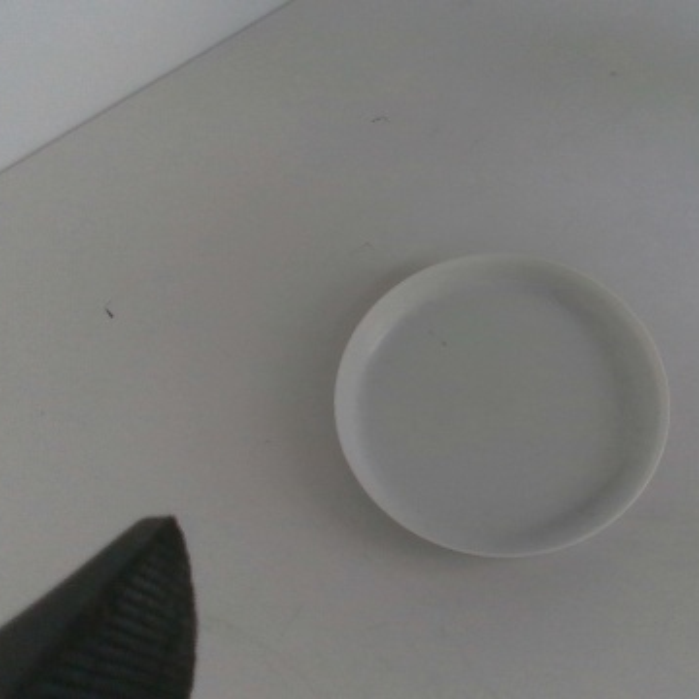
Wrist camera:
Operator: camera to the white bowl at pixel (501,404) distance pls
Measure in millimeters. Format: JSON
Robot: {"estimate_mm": 516}
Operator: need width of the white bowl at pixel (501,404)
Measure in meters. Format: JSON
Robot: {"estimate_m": 0.190}
